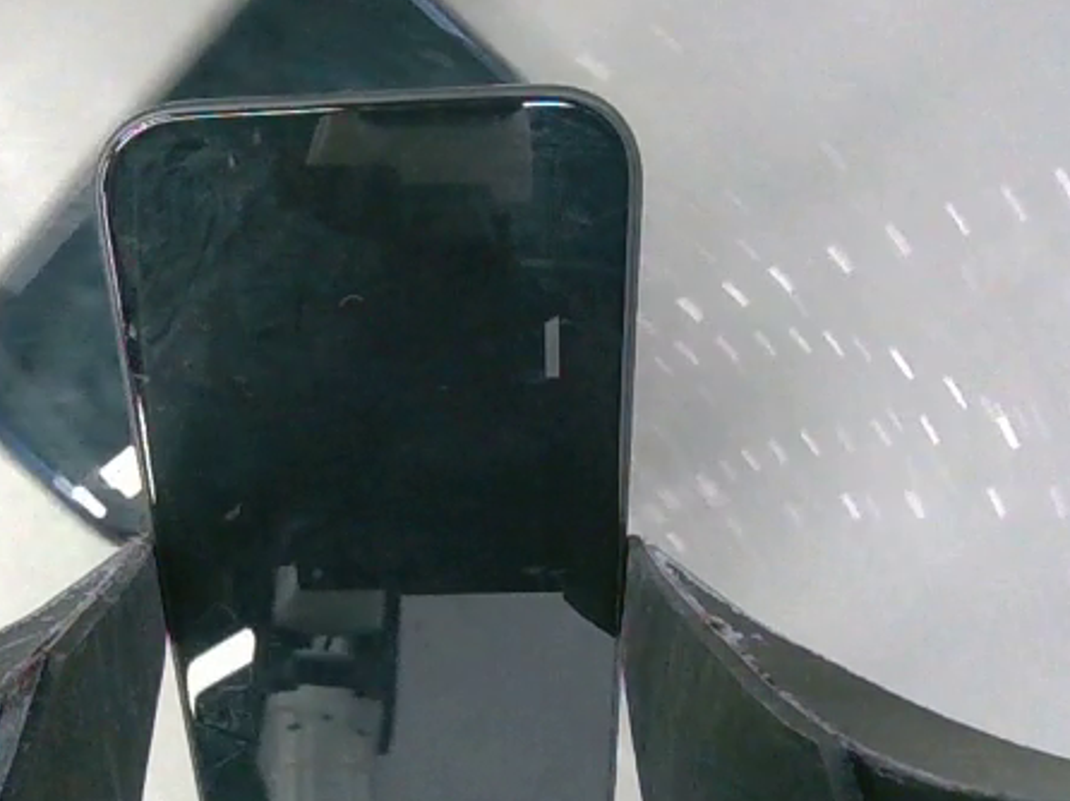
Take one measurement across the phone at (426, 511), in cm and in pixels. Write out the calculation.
Physical size ≈ 6.9 cm
Opposite edges: (151, 524), (625, 502)
Size in the image = √((625 − 151)² + (524 − 502)²) = 475 px
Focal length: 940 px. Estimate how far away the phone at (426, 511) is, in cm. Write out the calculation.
Depth = focal length × physical size ÷ size in the image = 940 × 6.9 ÷ 475 = 13.7 cm
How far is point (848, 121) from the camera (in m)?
0.232
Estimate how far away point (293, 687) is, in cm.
14.7
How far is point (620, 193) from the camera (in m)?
0.122
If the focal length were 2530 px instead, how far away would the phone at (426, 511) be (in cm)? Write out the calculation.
Depth = focal length × physical size ÷ size in the image = 2530 × 6.9 ÷ 475 = 36.8 cm
